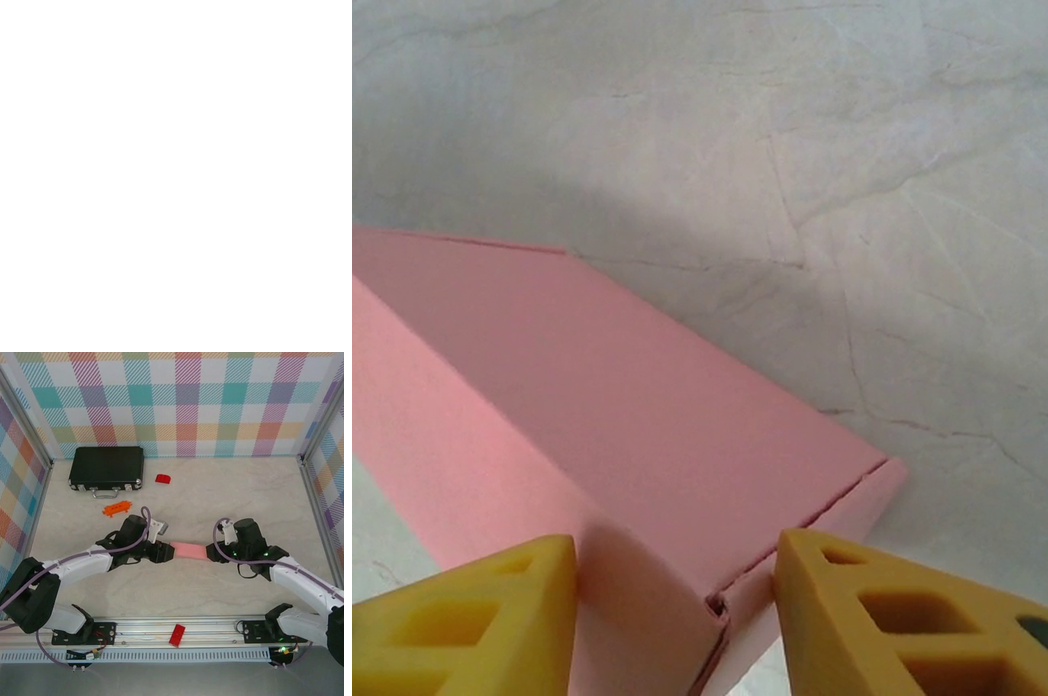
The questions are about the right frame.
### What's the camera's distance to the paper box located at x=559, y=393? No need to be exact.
Roughly 12 centimeters from the viewpoint.

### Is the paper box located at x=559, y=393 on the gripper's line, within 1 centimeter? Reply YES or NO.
NO.

